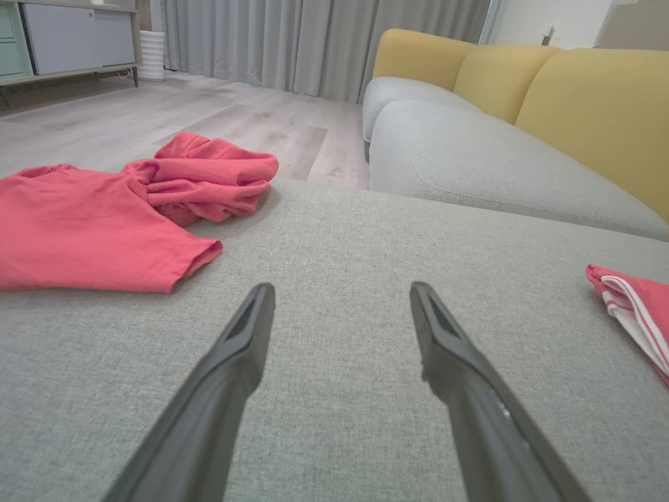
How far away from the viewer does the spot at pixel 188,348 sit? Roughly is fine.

18 centimeters

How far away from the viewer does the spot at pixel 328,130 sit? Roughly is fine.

231 centimeters

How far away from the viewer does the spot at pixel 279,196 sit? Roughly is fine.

37 centimeters

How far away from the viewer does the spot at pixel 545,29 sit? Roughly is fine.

202 centimeters

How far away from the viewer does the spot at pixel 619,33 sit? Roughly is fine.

140 centimeters

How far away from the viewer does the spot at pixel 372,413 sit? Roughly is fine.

17 centimeters

